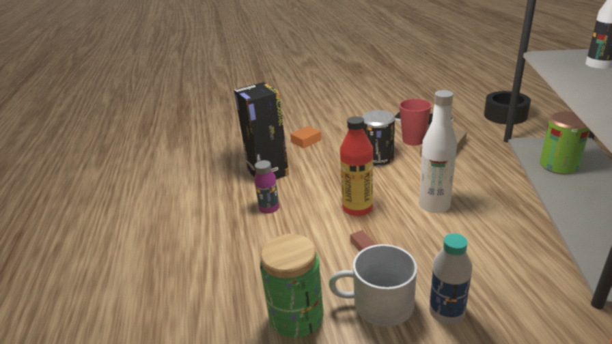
Prompt: Work out how far pixel <440, 110> is from the mug located at <384, 274>.
Response: around 291 mm

Prompt: Work out how far pixel <427, 268> is from the block located at <305, 136>.
Response: around 492 mm

Prompt: Work out how far pixel <498, 63> is from the jar located at <292, 284>.
Response: around 1253 mm

Prompt: Work out how far pixel <304, 308> is from the can located at <564, 143>.
Response: around 626 mm

